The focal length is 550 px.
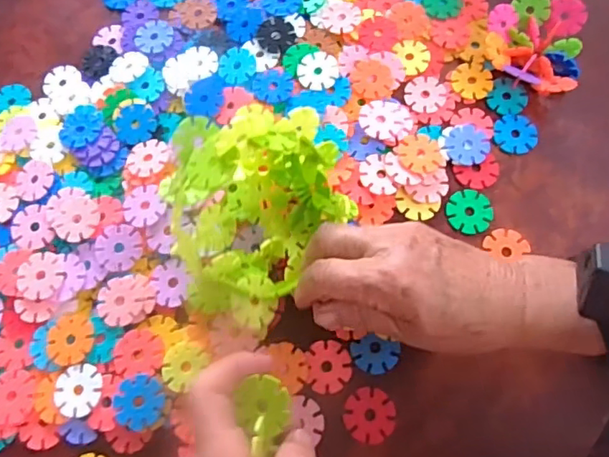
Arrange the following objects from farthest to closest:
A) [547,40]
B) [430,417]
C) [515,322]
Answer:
[547,40] > [430,417] > [515,322]

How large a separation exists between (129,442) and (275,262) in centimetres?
14.3

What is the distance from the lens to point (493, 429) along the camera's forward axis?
360 mm

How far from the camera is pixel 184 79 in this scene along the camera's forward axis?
43.0 centimetres

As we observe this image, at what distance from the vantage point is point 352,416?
0.37m

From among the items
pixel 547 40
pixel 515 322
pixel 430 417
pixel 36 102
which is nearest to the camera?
pixel 515 322

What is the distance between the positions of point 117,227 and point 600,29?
0.39 m

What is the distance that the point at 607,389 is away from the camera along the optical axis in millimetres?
356

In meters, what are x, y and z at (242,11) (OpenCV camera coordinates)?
(-0.052, -0.183, 0.445)

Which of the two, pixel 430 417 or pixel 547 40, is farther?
pixel 547 40

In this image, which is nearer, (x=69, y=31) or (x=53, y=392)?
(x=53, y=392)

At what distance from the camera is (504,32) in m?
0.40

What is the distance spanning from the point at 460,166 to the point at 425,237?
0.11m

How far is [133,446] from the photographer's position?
0.38m

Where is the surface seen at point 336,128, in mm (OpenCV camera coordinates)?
(24, -75, 405)

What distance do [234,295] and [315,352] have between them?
0.245 feet

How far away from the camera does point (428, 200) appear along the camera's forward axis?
397 millimetres

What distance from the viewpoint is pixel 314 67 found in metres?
0.42

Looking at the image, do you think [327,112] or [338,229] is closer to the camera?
[338,229]

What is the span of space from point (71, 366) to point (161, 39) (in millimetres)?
254

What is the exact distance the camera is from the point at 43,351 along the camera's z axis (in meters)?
0.39

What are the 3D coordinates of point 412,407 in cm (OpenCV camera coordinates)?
(6.8, 11.0, 36.7)

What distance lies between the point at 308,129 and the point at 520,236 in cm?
17.0
